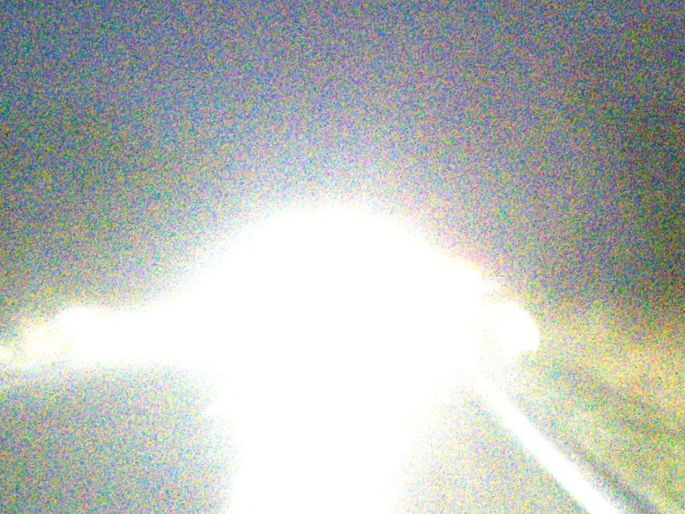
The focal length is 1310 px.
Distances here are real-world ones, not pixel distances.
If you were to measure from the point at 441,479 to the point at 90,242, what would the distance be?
4000 cm

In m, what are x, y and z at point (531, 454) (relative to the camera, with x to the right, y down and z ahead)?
(1.76, 1.76, 12.15)

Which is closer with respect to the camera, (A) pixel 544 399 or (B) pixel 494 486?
(B) pixel 494 486

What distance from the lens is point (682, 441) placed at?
13.0 metres

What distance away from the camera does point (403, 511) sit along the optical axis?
29.3ft

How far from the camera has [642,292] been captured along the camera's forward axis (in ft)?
90.1

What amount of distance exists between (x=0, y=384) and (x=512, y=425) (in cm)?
876

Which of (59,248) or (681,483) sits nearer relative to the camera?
(681,483)

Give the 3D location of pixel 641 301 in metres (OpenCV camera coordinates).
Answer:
(6.37, 0.90, 27.57)

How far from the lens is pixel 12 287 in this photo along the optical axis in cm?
3305

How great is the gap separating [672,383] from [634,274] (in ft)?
23.0

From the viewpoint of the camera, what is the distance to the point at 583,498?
388 inches

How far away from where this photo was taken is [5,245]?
33256mm

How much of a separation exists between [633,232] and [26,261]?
17062 mm

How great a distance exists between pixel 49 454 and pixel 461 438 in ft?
13.5

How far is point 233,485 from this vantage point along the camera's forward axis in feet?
32.8

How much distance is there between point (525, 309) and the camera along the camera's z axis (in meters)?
28.6

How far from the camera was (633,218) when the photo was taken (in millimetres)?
27656

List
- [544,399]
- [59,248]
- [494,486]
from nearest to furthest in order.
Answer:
[494,486] → [544,399] → [59,248]

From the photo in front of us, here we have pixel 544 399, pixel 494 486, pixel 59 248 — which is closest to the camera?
pixel 494 486

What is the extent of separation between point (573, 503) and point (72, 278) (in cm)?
3589

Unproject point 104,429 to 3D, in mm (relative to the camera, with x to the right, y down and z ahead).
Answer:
(-2602, 1806, 14460)
